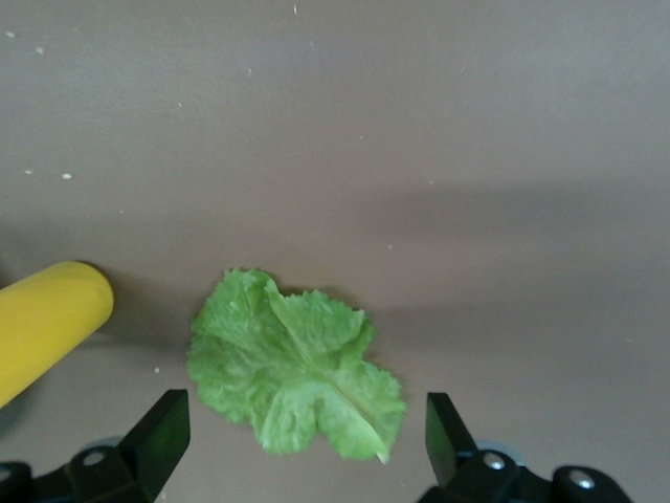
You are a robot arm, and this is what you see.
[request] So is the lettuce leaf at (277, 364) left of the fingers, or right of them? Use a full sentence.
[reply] To center on the lettuce leaf at (277, 364), the arm must translate left.
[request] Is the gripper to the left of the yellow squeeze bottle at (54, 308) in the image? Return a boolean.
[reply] False
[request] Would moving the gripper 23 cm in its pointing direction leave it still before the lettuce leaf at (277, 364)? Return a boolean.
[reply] False
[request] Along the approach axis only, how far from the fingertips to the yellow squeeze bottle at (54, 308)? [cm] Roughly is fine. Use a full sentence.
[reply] The axial distance from the jaws to the yellow squeeze bottle at (54, 308) is 5 cm.
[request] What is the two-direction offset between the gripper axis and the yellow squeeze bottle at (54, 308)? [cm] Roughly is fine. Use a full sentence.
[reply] Aligning the claw with the yellow squeeze bottle at (54, 308) in the gripper frame takes 13 cm left and 3 cm up.
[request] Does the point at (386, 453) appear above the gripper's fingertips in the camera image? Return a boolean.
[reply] False.
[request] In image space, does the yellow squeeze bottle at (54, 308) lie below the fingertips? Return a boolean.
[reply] False.
